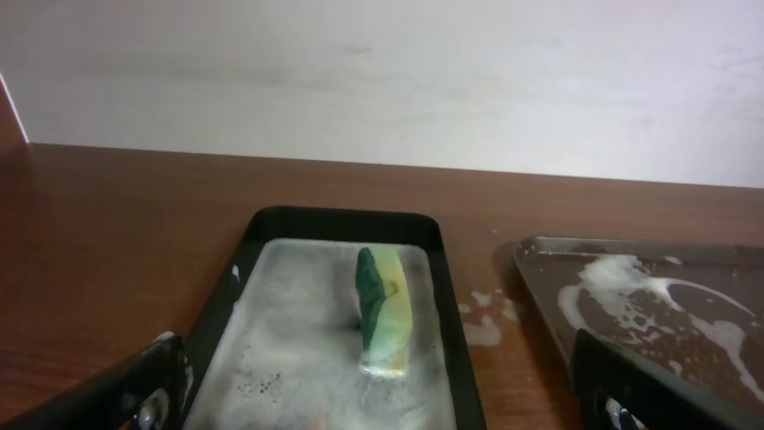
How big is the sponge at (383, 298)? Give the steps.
True span ≈ 10.5 cm
Edges: (380, 246), (389, 376)
Apparent span = √((389 - 380)² + (376 - 246)²) = 130 px
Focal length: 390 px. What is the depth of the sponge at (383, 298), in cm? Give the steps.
Distance from the camera = focal length · true span / apparent span = 390 · 10.5 / 130 = 31.5 cm
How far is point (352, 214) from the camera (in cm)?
41.1
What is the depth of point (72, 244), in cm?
39.9
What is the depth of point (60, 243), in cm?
40.0
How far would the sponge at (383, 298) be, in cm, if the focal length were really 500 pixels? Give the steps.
Distance from the camera = focal length · true span / apparent span = 500 · 10.5 / 130 = 40.4 cm
